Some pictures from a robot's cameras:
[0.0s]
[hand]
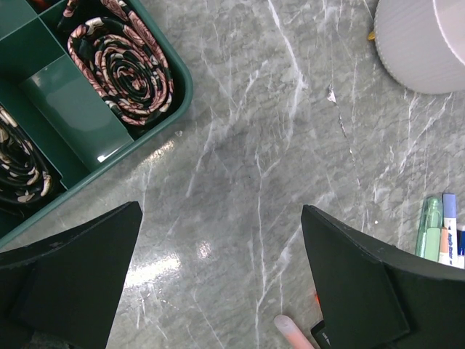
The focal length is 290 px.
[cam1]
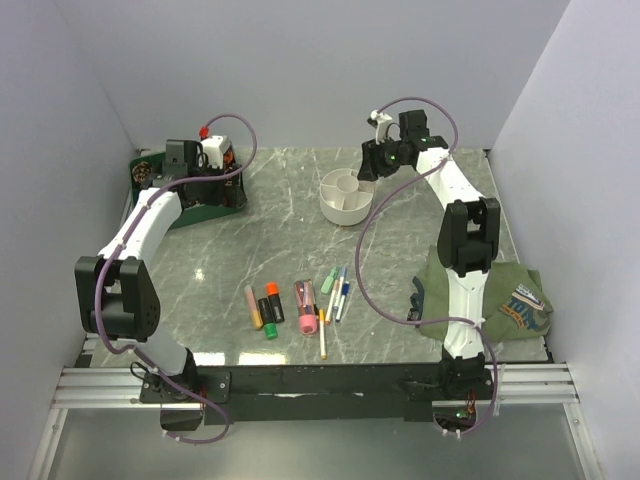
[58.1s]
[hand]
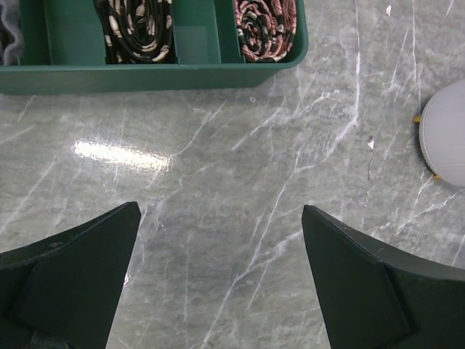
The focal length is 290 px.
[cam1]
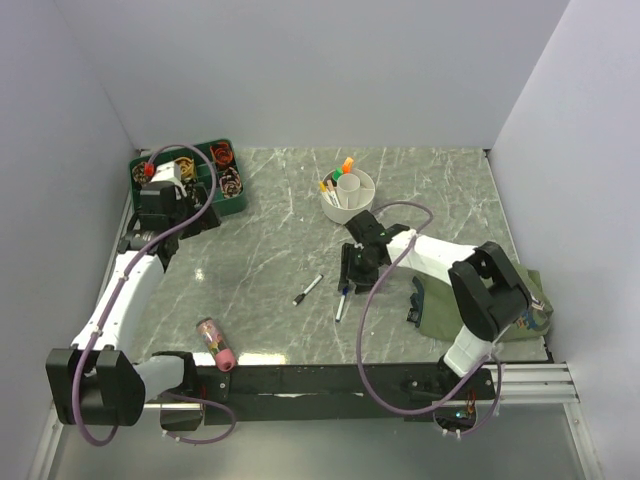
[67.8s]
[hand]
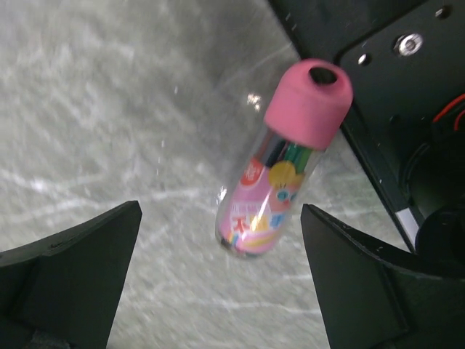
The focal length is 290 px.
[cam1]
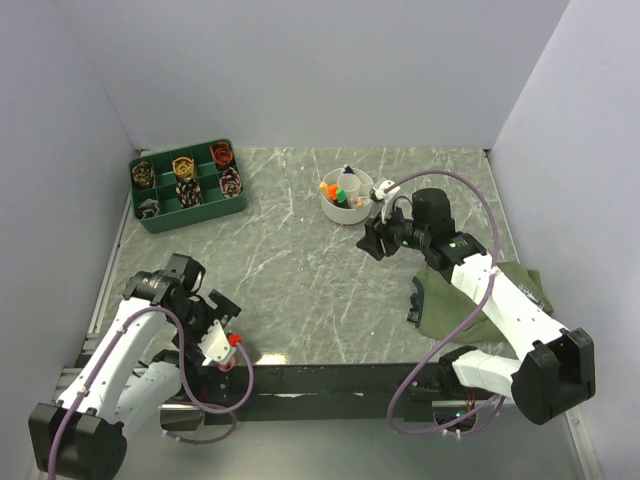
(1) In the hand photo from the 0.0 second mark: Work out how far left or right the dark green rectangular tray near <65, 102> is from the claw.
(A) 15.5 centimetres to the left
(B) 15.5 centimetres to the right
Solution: (A) 15.5 centimetres to the left
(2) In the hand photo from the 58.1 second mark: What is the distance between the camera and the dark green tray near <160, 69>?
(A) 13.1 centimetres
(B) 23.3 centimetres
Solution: (B) 23.3 centimetres
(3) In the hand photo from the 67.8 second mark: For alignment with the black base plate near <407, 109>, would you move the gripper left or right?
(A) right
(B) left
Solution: (A) right
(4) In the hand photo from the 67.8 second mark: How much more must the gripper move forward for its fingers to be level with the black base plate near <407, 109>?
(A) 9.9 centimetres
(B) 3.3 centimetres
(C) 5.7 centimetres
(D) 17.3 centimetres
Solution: (C) 5.7 centimetres
